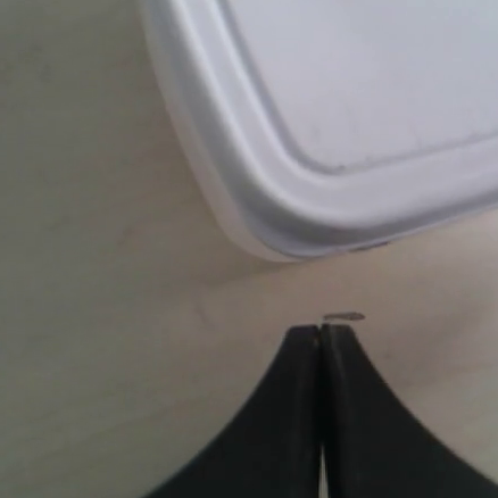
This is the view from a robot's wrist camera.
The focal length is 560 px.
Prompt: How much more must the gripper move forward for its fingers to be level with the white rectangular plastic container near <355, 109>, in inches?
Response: About 1.1 in.

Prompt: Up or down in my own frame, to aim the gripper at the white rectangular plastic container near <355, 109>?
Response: Up.

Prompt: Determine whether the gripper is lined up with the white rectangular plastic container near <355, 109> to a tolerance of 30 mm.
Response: No.

